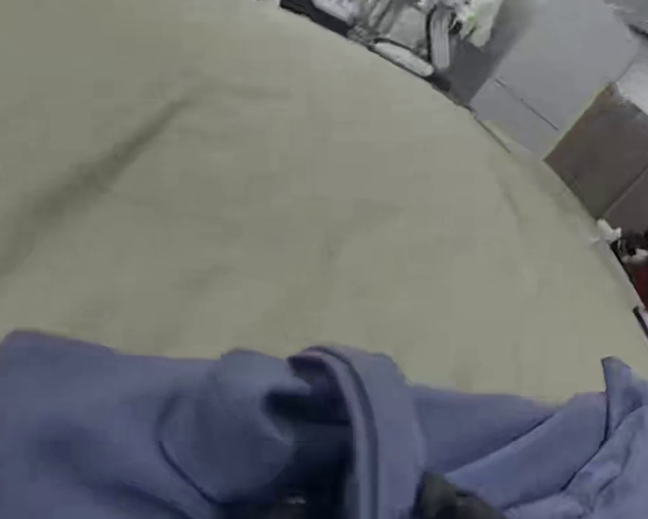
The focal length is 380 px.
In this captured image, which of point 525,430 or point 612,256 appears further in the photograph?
point 612,256

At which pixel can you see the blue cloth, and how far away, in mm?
(353, 465), 82 mm

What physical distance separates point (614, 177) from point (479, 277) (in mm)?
942

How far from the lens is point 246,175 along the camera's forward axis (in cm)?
21.6

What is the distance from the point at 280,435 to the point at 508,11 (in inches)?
151.07

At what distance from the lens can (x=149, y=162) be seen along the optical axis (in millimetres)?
185

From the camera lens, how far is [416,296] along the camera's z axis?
0.695 ft

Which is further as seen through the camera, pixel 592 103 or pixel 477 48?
pixel 477 48

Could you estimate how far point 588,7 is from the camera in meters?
2.117

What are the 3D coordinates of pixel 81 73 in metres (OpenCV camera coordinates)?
(-0.172, -0.134, 0.217)

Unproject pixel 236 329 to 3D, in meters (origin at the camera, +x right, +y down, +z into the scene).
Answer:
(-0.033, 0.026, 0.141)

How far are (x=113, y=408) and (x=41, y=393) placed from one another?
0.85 inches

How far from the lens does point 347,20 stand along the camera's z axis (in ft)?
10.187

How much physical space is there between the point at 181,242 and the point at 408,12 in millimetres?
3636

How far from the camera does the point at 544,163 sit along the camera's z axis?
1.055 meters

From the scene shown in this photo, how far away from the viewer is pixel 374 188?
28.5 cm

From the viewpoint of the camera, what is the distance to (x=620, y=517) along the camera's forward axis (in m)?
0.103

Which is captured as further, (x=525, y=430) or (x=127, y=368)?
(x=525, y=430)
